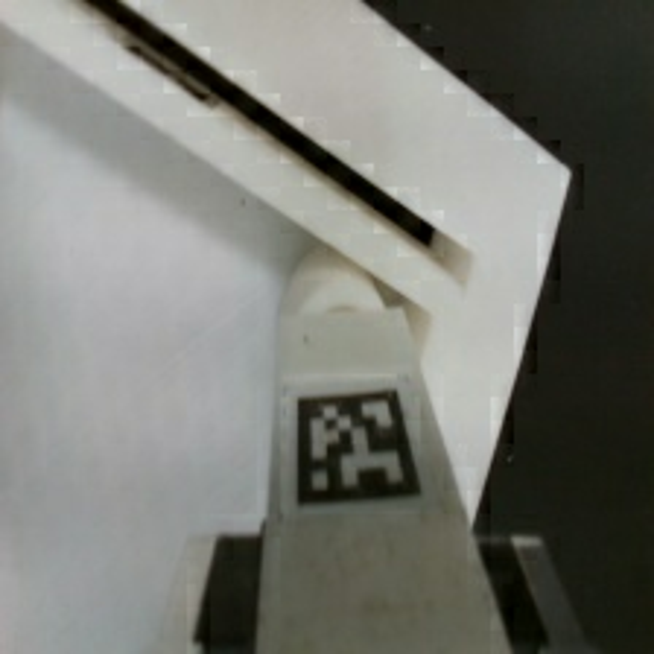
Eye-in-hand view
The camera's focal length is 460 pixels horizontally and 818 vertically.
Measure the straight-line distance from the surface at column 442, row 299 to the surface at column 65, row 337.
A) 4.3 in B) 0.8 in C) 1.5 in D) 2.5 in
A
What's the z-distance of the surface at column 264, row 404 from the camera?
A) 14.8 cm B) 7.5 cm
A
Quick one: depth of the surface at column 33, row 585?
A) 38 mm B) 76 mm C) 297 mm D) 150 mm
D
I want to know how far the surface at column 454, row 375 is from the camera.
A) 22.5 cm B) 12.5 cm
B
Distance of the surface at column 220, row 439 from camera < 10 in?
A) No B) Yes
B
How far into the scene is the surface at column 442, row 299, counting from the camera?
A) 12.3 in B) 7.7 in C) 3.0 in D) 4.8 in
D
